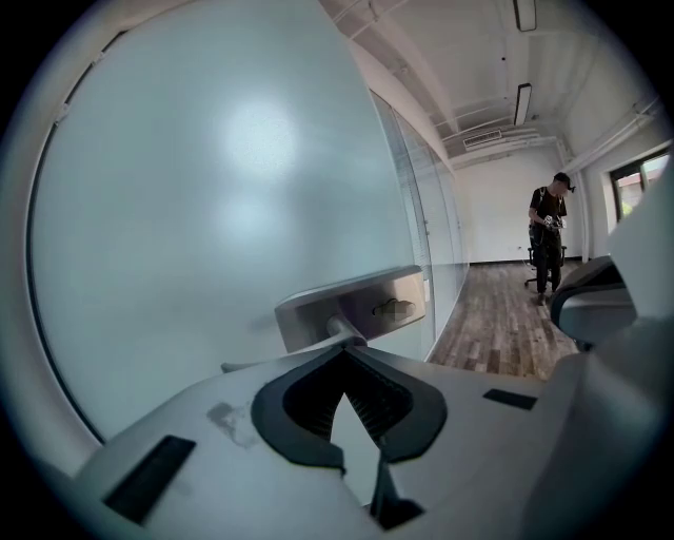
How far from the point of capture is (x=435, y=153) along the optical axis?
2091 mm

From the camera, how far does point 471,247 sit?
3.678 m

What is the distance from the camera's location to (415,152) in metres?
1.407

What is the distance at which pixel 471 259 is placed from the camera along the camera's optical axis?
3.717 m

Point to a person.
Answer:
(550, 247)

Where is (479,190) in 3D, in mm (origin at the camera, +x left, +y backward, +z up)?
(-3721, -3220, 2111)

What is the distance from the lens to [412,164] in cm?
128.6

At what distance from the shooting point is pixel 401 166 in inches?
43.40

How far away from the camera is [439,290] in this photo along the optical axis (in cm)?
155.2

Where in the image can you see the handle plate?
(357, 308)

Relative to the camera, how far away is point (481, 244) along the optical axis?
11.474ft

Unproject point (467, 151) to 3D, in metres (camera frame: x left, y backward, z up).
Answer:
(-3.057, -2.730, 2.861)
